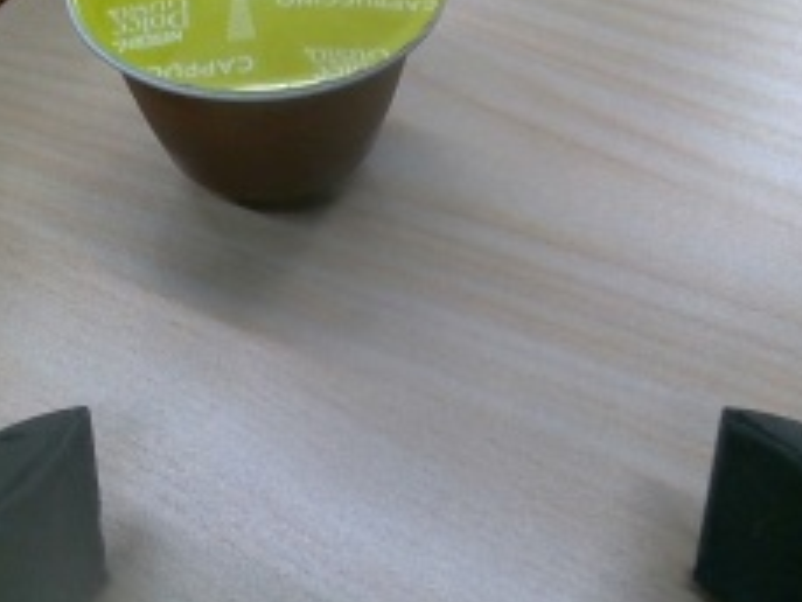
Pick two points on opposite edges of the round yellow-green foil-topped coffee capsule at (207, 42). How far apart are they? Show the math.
True size ≈ 4.3 cm
Edge pixels: (89, 42), (415, 42)
Apparent size = 415 - 89 = 326 px
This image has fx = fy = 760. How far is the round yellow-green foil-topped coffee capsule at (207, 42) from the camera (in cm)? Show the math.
Depth = focal length * true size / apparent size = 760 * 4.3 / 326 = 10.0 cm
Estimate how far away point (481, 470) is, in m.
0.114
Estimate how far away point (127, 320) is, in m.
0.127
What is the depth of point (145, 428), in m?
0.118
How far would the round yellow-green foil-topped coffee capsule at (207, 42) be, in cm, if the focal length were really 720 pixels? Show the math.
Depth = focal length * true size / apparent size = 720 * 4.3 / 326 = 9.5 cm
